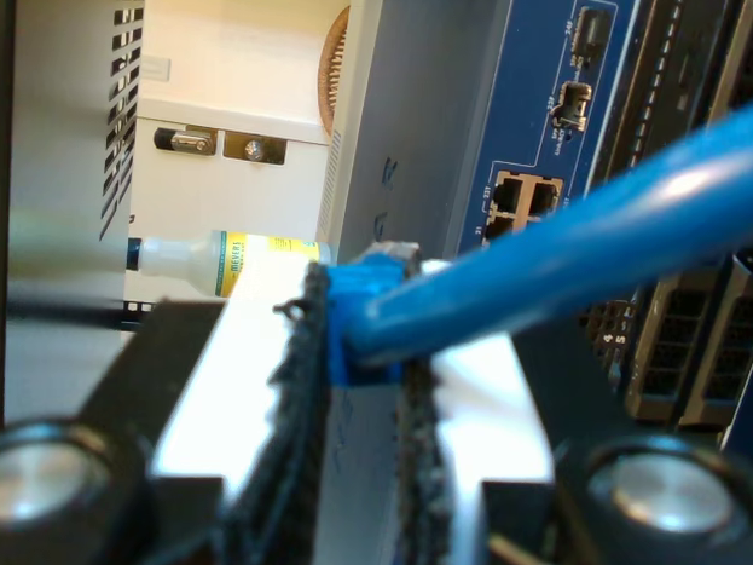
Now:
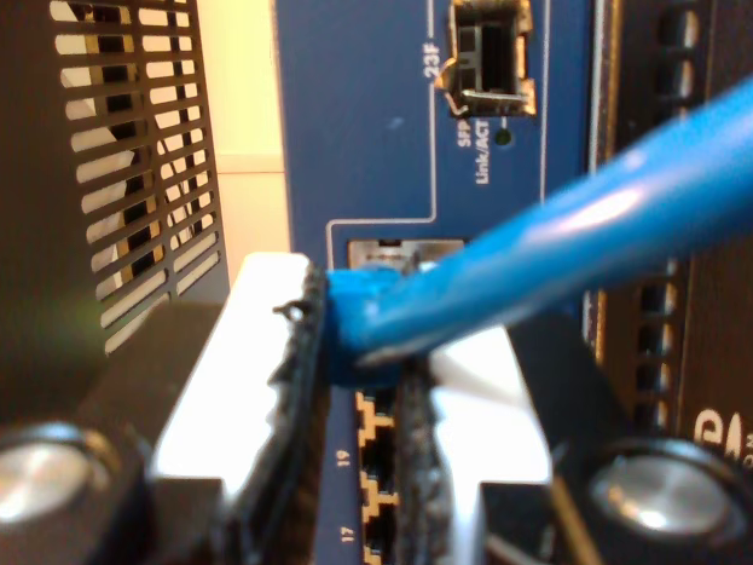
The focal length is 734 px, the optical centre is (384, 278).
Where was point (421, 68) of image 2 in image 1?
[545, 105]
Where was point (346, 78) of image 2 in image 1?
[516, 103]
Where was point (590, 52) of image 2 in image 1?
[605, 111]
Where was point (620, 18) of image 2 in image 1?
[628, 104]
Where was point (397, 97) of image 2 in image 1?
[534, 115]
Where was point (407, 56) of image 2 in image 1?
[542, 99]
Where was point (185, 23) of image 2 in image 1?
out of view
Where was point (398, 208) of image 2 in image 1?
[522, 160]
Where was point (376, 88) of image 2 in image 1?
[527, 110]
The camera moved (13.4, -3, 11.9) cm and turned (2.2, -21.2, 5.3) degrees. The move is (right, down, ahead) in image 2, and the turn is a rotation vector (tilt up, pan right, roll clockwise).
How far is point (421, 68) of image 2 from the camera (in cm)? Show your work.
In image 1: (545, 105)
Lens distortion: small
Corrected for the turn = (545, 105) rotated by (-2.2, 21.2, -5.3) degrees = (848, 78)
Shift in x = 848 − 421 = 427 px
Pixels from centre = 848 − 384 = 464 px
Depth = (focal length × move right − pixels from centre × move ahead) / shift = (734 × 13.4 − 464 × 11.9) / 427 = (9835.6 − 5521.6) / 427 = 4314 / 427 = 10.1 cm
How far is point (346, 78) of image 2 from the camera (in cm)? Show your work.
In image 1: (516, 103)
Lens distortion: small
Corrected for the turn = (516, 103) rotated by (-2.2, 21.2, -5.3) degrees = (809, 83)
Shift in x = 809 − 346 = 463 px
Pixels from centre = 809 − 384 = 425 px
Depth = (focal length × move right − pixels from centre × move ahead) / shift = (734 × 13.4 − 425 × 11.9) / 463 = (9835.6 − 5057.5) / 463 = 4778.1 / 463 = 10.3 cm
